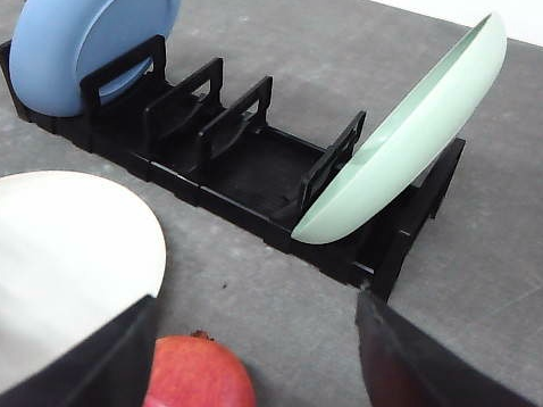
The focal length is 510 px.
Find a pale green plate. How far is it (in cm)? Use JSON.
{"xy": [424, 123], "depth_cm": 26.5}
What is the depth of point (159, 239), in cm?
38.2
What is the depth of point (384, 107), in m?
0.554
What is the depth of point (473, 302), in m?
0.380
